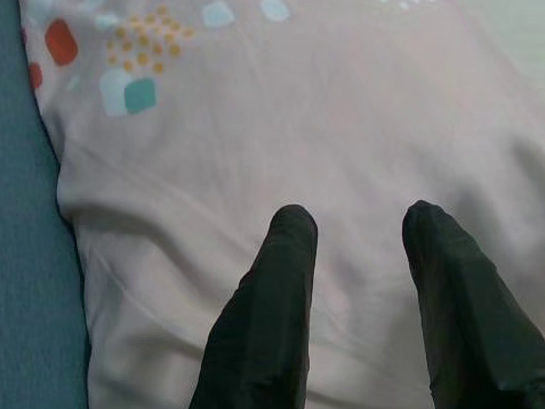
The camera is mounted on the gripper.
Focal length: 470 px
Q1. I'd like to know which is nearer the camera: the surface at column 448, row 291 or the surface at column 48, row 243.
A1. surface at column 448, row 291

Q2. How much farther than the surface at column 390, row 203 is the surface at column 161, row 71 from the camera? Measure in cm. Leave out the unit.
A2. 5

Q3. How far off is the surface at column 318, row 72 from whoever took this picture? Measure in cm. Leave out the unit.
A3. 25

Q4. camera to the surface at column 177, row 205 distance pls
Measure in cm. Leave out the unit.
A4. 23

Q5. Where along the depth axis is the surface at column 110, row 183, counting from the camera? Measure in cm. Leave out the unit.
A5. 26

